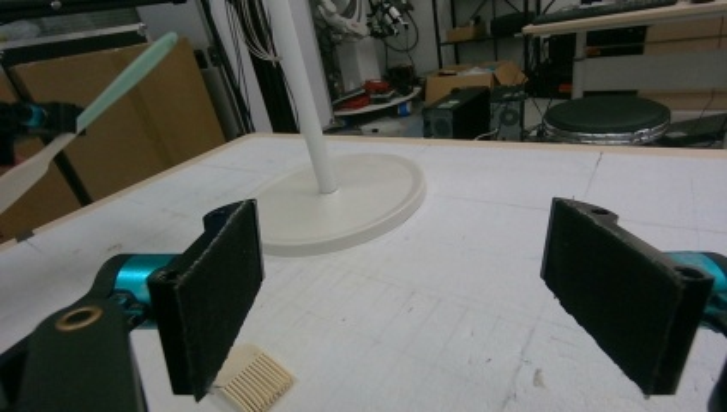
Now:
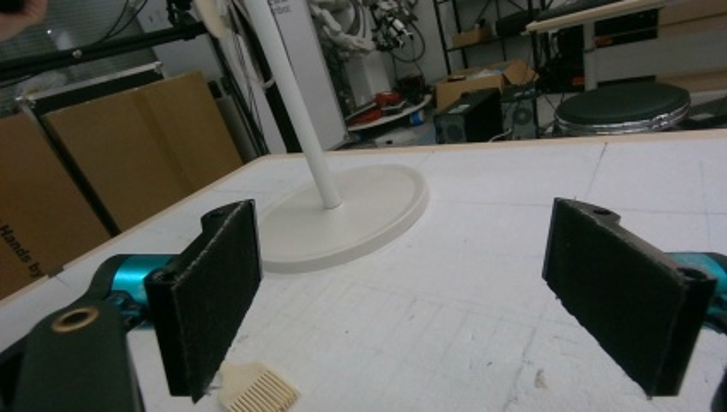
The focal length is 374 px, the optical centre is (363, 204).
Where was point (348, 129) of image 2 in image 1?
[335, 114]
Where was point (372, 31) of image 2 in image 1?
[368, 16]
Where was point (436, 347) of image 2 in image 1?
[435, 341]
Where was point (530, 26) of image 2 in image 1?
[525, 29]
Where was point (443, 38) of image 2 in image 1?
[437, 31]
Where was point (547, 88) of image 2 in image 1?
[534, 92]
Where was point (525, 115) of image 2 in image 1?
[512, 117]
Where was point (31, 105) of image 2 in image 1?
[1, 55]
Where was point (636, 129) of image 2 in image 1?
[618, 141]
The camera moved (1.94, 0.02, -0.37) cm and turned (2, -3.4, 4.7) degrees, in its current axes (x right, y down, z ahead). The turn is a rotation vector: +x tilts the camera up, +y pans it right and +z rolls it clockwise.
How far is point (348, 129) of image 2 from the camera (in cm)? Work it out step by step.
Same point in image 1: (335, 114)
Lens distortion: small
Corrected for the turn = (335, 114) rotated by (-2, 3.4, -4.7) degrees = (351, 130)
Disparity in x = 351 - 348 = 3 px, too small to triangulate
Depth ~ 313.5 cm
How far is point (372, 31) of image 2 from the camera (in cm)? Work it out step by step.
Same point in image 1: (368, 16)
Lens distortion: small
Corrected for the turn = (368, 16) rotated by (-2, 3.4, -4.7) degrees = (375, 31)
Disparity in x = 375 - 372 = 3 px, too small to triangulate
Depth ~ 315.8 cm
